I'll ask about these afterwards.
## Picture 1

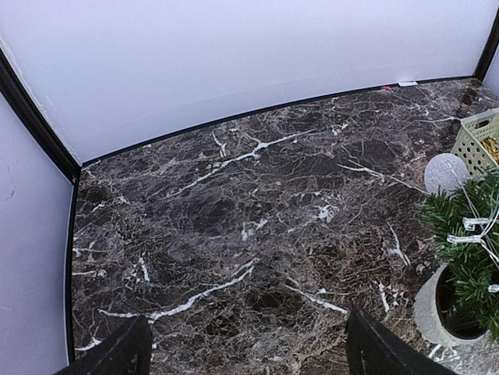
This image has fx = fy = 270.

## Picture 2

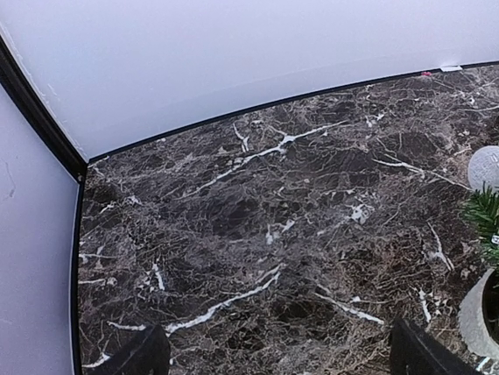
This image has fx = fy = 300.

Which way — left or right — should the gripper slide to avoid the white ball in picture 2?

left

